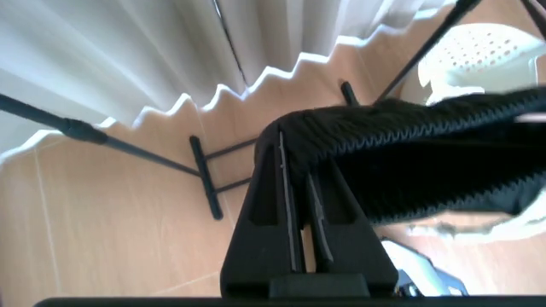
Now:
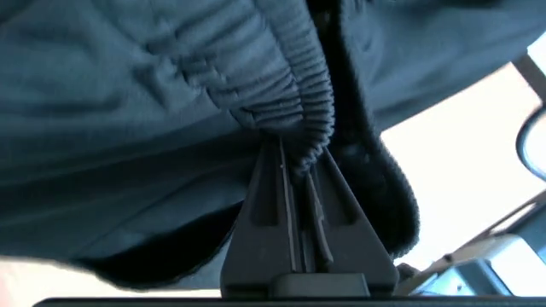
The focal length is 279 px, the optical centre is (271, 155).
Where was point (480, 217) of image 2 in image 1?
out of view
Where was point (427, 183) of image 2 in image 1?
[491, 269]
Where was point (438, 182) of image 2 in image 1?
[504, 272]
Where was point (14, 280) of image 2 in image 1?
[76, 240]
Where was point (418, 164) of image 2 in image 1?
[485, 245]
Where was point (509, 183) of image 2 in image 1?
out of view
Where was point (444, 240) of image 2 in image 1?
out of view
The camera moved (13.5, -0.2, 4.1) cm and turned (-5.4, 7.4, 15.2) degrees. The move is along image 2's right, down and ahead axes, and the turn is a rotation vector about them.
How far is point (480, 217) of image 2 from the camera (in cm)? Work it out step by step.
Same point in image 1: out of view, so can't triangulate
Depth by eye ≈ 126.2 cm
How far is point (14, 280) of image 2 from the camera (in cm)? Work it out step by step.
Same point in image 1: (76, 240)
Lens distortion: small
With the camera's turn undone = (76, 240) rotated by (5.4, -7.4, -15.2) degrees = (54, 275)
Shift in x = 54 - 14 = 40 px
Pixels from centre = 54 - 271 = -217 px
Depth = (focal length · move right - pixels from centre · move ahead) / shift = (279 · 13.5 - (-217) · 4.1) / 40 = (3766.5 - (-889.7)) / 40 = 4656.2 / 40 = 116.4 cm
